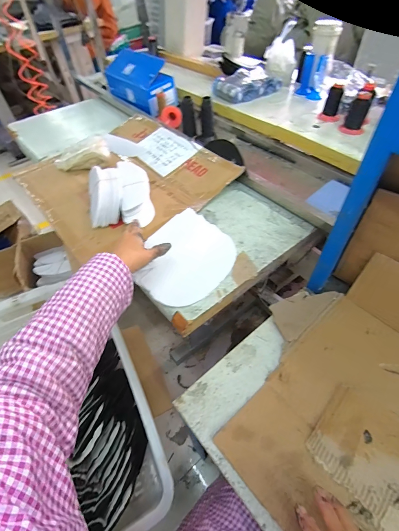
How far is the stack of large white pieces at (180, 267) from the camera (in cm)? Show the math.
Endpoints: (216, 226), (152, 298)
Real size ≈ 21.0 cm
Size in pixels = √((216 - 152)² + (298 - 226)²) = 96 px
Focal length ≈ 280 px
Distance = focal length · real size / size in pixels = 280 · 21.0 / 96 = 61.2 cm
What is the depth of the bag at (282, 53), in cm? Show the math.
Endpoints: (286, 22), (288, 84)
Real size ≈ 23.7 cm
Size in pixels = √((288 - 286)² + (84 - 22)²) = 62 px
Distance = focal length · real size / size in pixels = 280 · 23.7 / 62 = 107.0 cm
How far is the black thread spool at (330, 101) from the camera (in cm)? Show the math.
Endpoints: (335, 83), (327, 121)
Real size ≈ 11.8 cm
Size in pixels = √((335 - 327)² + (121 - 83)²) = 39 px
Distance = focal length · real size / size in pixels = 280 · 11.8 / 39 = 84.7 cm
